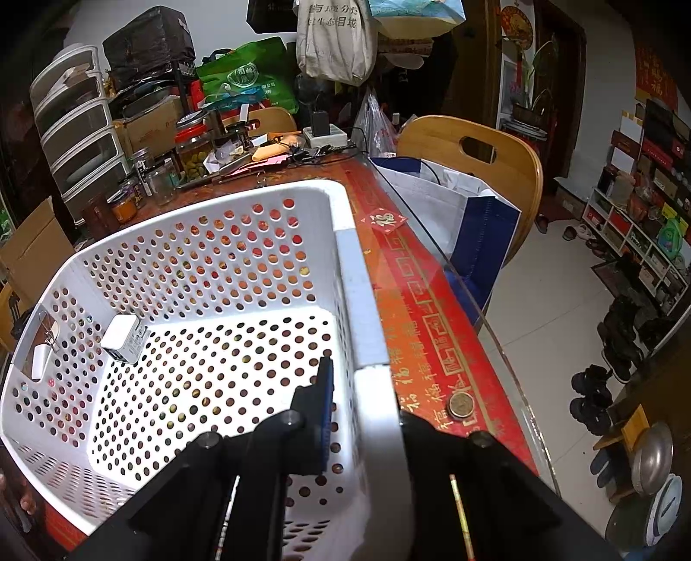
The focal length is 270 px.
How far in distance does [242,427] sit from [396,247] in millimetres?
251

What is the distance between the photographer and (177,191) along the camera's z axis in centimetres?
53.2

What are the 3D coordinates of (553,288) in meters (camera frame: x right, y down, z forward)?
(1.228, -0.052, 1.191)

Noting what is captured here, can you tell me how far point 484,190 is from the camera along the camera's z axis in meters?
0.462

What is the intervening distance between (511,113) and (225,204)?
220.1 cm

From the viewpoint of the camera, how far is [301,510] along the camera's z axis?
0.127 m

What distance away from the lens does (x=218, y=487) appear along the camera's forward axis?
0.058 metres

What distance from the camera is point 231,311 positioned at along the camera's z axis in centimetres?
23.4

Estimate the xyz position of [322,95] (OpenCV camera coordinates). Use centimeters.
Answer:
(-8.6, -85.2, 88.5)

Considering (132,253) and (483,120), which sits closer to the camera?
(132,253)

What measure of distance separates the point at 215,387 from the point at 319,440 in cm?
15.1

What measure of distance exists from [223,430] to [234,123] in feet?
2.564

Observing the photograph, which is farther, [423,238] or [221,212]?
[423,238]

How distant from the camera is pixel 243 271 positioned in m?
0.209

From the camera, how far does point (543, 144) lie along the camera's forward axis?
4.164 ft

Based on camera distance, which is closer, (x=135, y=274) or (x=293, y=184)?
(x=293, y=184)

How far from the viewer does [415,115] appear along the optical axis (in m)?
0.702

